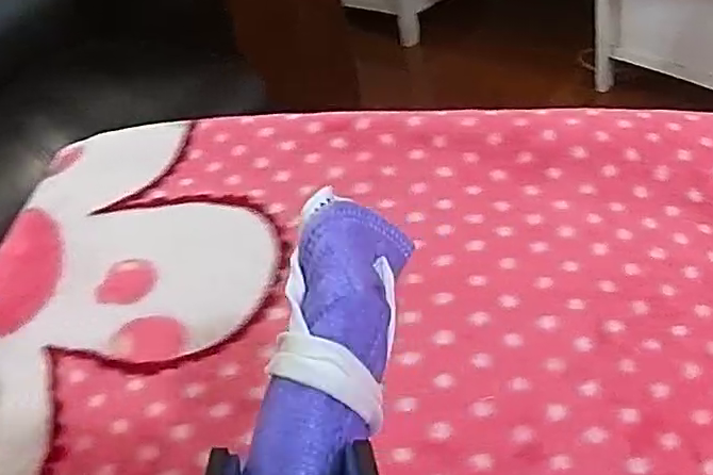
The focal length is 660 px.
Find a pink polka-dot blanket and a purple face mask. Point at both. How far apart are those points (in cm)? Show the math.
Pink polka-dot blanket: pixel (701, 374), depth ≈ 20.8 cm
Purple face mask: pixel (347, 263), depth ≈ 13.6 cm
Offset across the image ≈ 14.6 cm
Depth offset = 20.8 − 13.6 = 7.2 cm
Distance = √(offset across the image² + depth offset²) = √(14.6² + 7.2²) = 16.3 cm
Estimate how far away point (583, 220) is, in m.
0.274
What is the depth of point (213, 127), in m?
0.373
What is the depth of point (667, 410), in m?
0.202
